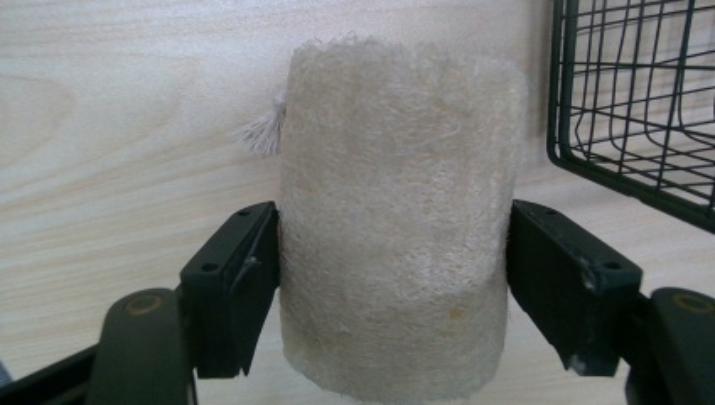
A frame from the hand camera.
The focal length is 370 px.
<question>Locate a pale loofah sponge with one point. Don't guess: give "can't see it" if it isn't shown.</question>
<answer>(397, 220)</answer>
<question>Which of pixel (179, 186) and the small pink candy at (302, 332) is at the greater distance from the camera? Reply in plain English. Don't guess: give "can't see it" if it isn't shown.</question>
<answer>can't see it</answer>
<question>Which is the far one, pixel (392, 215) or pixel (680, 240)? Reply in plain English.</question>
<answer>That's pixel (680, 240).</answer>
